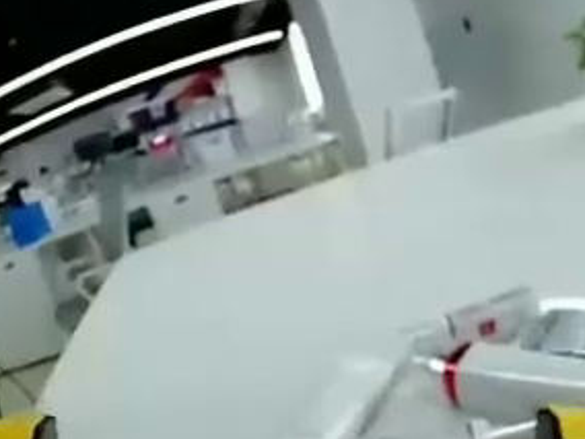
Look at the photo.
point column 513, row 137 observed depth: 105.5 cm
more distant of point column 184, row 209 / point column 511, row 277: point column 184, row 209
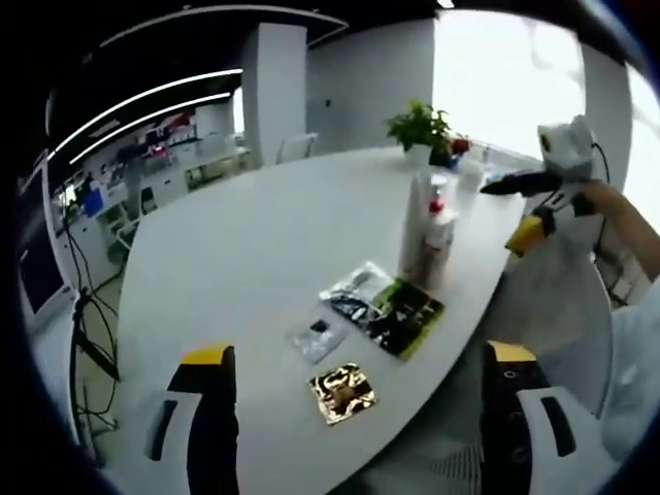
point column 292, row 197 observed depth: 66.4 cm
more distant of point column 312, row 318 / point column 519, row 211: point column 519, row 211
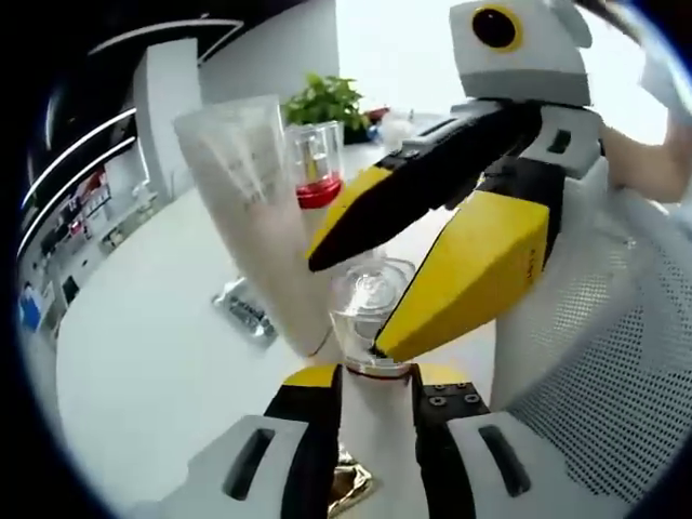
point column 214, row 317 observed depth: 21.8 cm
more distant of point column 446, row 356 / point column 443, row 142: point column 446, row 356
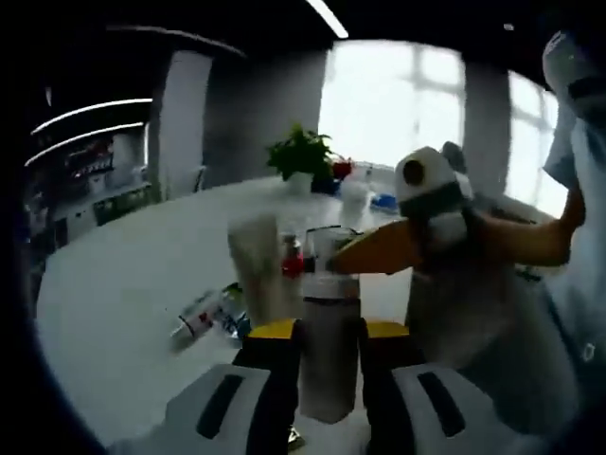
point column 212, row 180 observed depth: 286.5 cm
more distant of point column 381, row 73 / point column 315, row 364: point column 381, row 73
